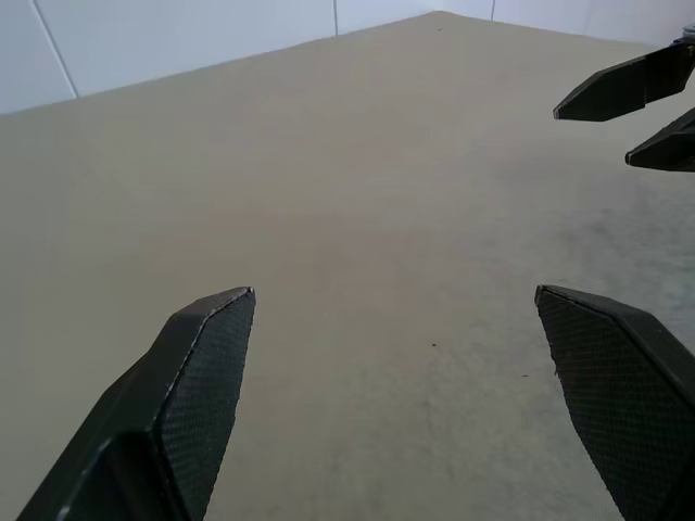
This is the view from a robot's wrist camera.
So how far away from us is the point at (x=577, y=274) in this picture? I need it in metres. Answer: About 0.238 m from the camera.
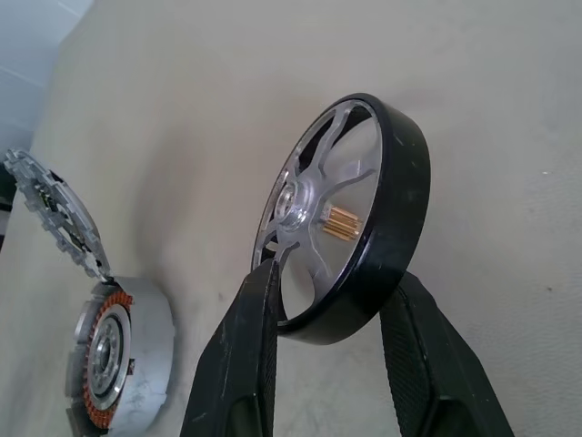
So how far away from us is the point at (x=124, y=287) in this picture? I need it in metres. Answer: About 0.217 m from the camera.
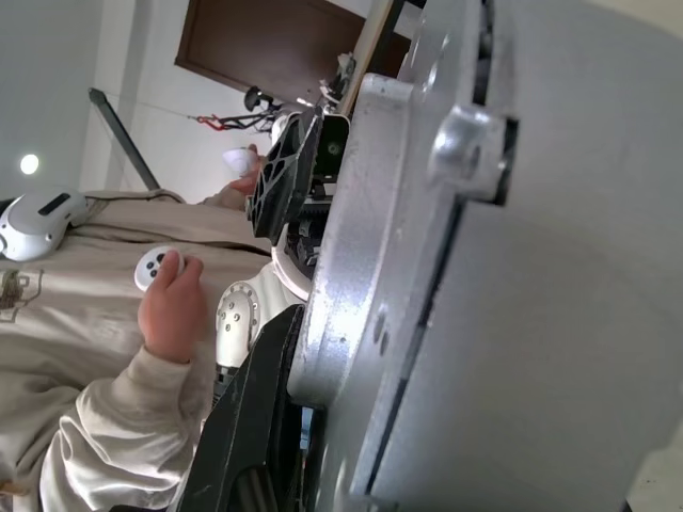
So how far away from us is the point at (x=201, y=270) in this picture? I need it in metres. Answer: About 0.497 m from the camera.
